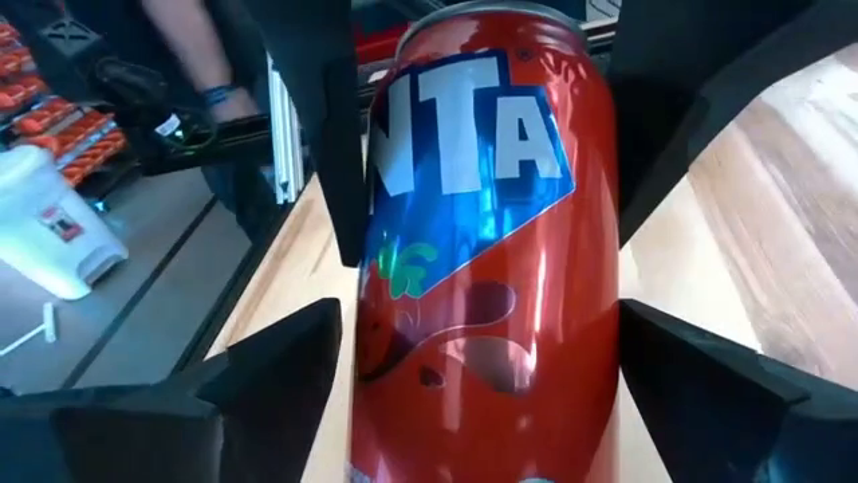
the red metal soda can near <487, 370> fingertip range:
1.1 in
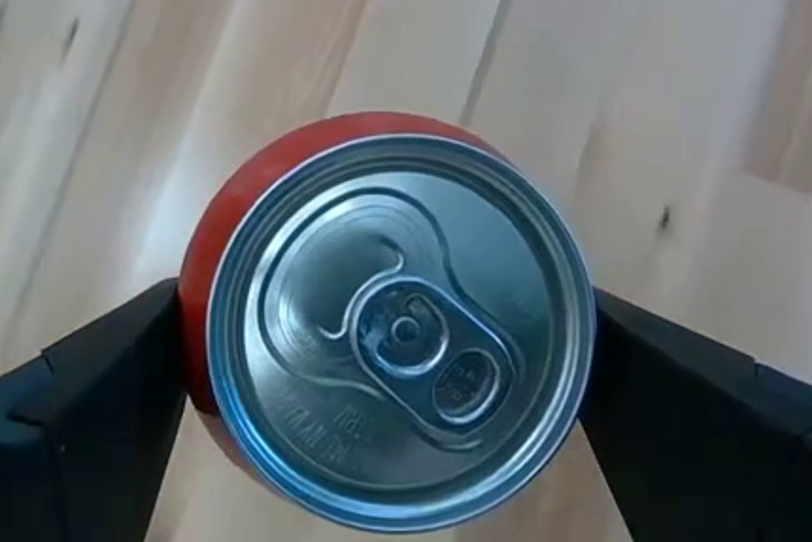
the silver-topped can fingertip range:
1.0 in
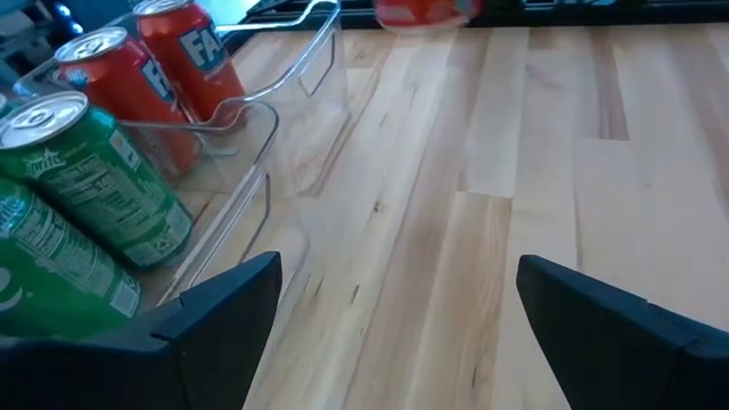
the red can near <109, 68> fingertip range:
11.5 in
